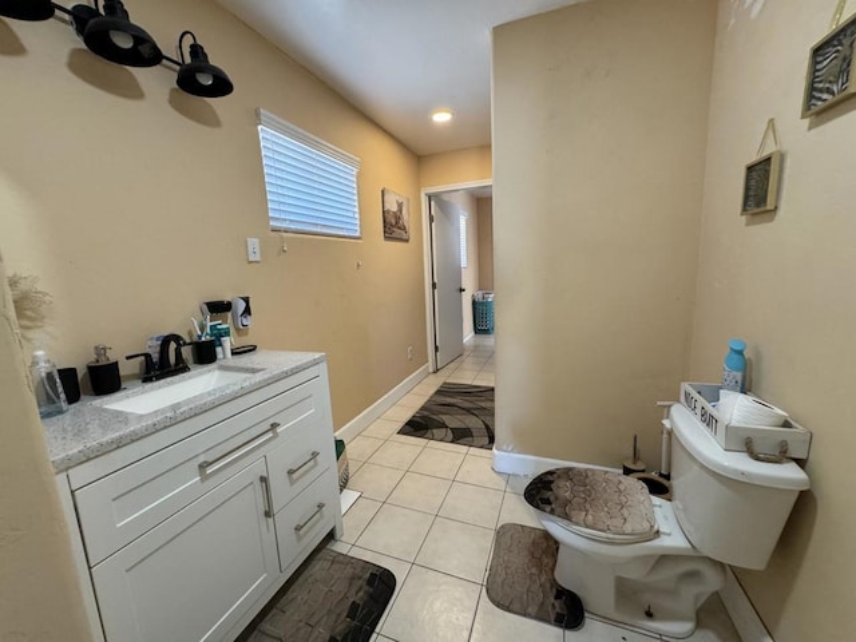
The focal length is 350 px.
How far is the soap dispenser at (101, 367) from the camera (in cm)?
112.4
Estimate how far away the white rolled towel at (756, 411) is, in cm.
96.5
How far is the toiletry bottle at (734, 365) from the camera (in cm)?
115.6
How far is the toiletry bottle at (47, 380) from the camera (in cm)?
95.7
